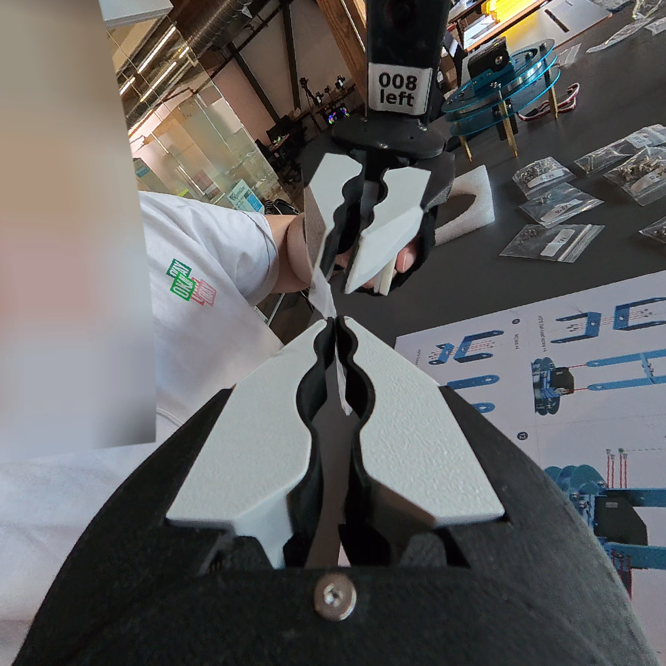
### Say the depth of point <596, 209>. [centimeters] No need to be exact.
I'd estimate 28 centimeters.

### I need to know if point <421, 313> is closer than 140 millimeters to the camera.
Nope.

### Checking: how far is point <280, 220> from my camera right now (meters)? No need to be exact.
I'd say 0.52 meters.

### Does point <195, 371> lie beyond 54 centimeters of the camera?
Nope.

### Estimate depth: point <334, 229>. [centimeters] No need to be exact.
About 17 centimeters.

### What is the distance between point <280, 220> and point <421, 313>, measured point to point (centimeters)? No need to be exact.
About 29 centimeters apart.

